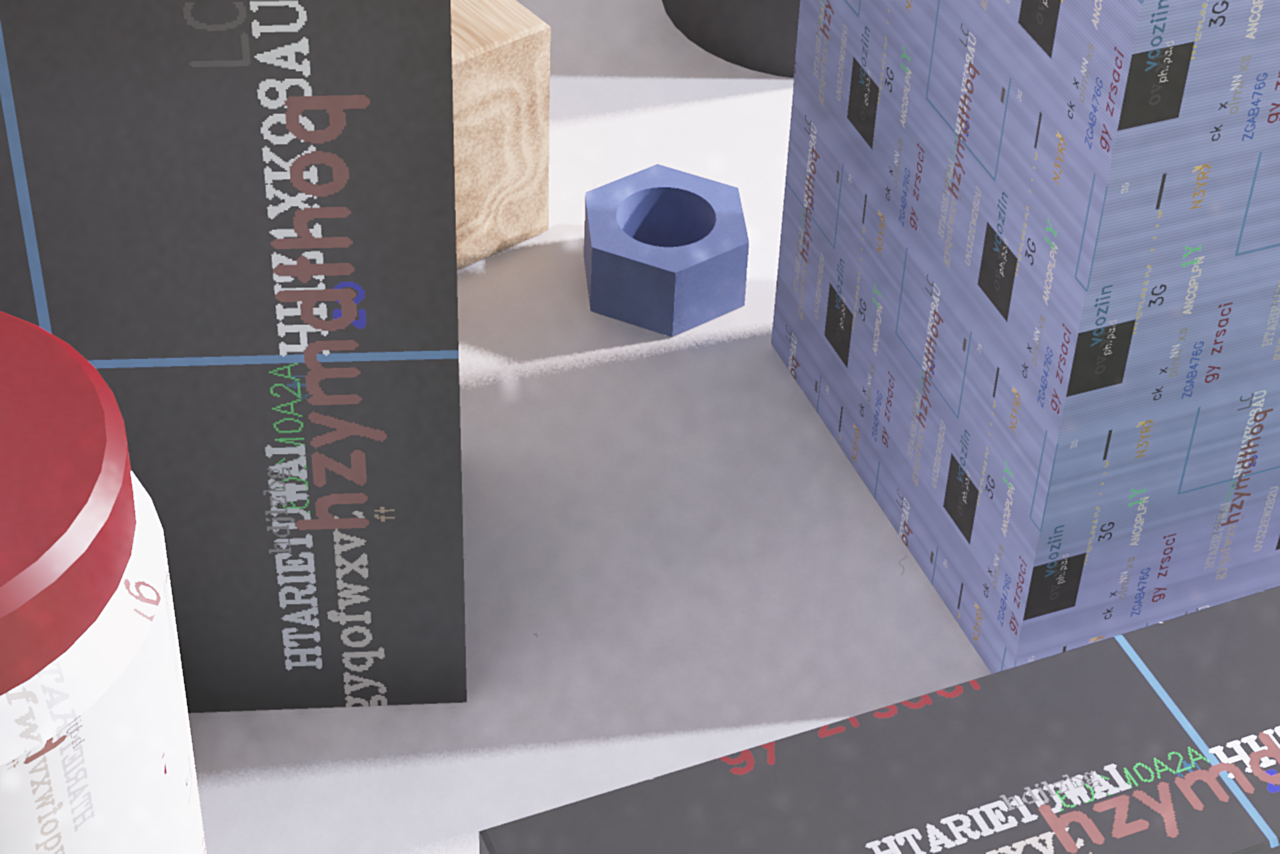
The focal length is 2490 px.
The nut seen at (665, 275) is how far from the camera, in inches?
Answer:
19.6 inches
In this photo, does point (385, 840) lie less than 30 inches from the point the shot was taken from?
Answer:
yes
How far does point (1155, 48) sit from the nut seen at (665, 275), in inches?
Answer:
6.5 inches
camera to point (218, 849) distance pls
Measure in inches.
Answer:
16.0 inches
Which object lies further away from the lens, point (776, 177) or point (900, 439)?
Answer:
point (776, 177)
